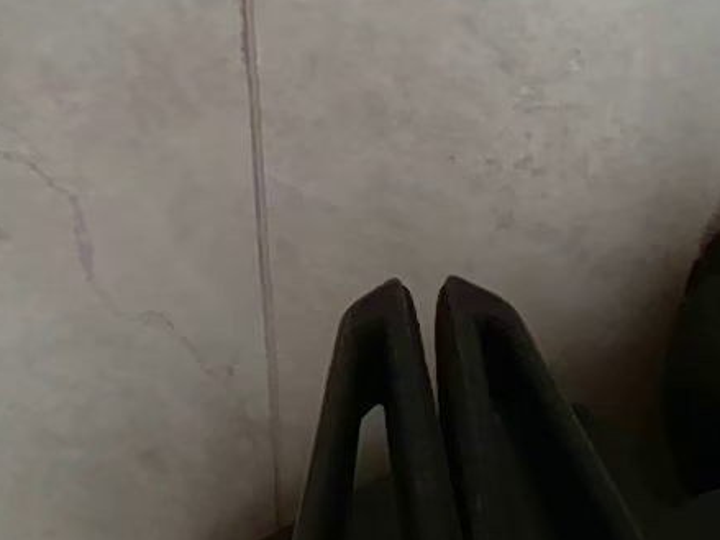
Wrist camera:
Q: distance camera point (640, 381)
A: 18.0 inches
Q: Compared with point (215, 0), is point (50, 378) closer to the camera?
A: no
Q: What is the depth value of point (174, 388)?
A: 16.7 inches
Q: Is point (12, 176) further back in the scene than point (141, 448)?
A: no
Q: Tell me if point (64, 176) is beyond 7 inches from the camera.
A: yes
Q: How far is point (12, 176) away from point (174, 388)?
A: 4.2 inches
